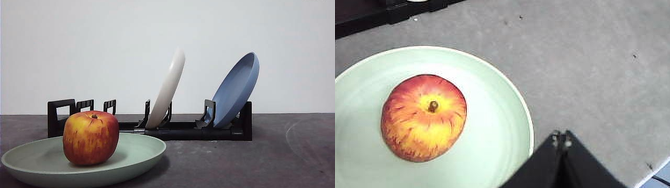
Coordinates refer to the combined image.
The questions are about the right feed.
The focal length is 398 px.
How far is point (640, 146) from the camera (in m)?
0.464
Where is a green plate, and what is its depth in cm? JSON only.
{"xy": [345, 160], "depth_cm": 35.3}
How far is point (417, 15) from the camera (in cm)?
48.0
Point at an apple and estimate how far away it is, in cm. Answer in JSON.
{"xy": [424, 118], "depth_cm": 33.1}
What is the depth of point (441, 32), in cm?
47.5
